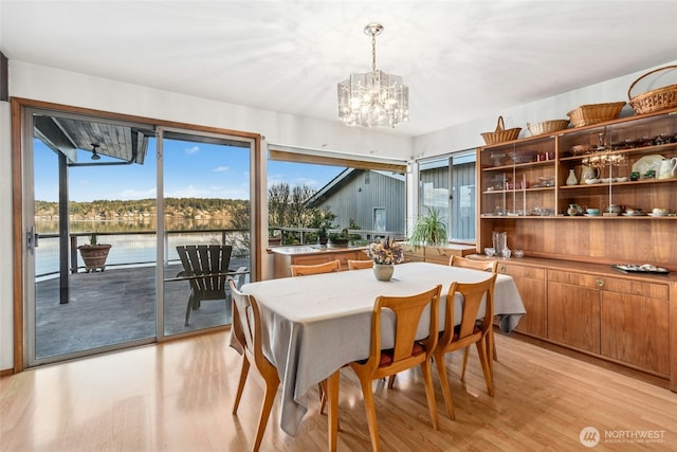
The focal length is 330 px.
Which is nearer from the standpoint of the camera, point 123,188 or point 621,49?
point 621,49

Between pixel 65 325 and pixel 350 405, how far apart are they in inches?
121

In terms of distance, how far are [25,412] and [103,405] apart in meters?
0.48

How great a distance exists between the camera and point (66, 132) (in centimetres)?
326

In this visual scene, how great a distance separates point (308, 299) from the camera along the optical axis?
6.85 feet

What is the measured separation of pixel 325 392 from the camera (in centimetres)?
226

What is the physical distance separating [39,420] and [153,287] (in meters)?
1.68

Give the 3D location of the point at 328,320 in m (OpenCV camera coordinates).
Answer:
(-0.05, 0.50, 1.74)

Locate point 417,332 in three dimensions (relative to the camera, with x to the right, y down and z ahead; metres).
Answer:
(0.49, 0.67, 2.06)

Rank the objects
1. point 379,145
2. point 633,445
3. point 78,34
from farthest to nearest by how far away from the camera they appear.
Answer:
point 379,145, point 78,34, point 633,445

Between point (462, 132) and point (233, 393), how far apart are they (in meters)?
4.31

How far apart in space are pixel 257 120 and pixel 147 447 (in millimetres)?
3390

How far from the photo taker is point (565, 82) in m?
3.29

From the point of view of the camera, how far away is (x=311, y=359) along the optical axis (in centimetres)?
167

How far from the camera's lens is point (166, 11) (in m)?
2.11

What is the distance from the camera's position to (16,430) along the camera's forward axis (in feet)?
6.74

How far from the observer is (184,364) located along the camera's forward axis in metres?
2.99

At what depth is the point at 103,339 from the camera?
132 inches

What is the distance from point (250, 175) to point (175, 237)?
113 cm

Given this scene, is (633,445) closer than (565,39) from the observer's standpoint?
Yes

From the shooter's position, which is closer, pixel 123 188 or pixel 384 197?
pixel 123 188

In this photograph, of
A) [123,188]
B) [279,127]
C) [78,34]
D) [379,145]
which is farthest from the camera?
[379,145]

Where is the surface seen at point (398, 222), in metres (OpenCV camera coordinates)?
(1.05, -0.06, 5.80)
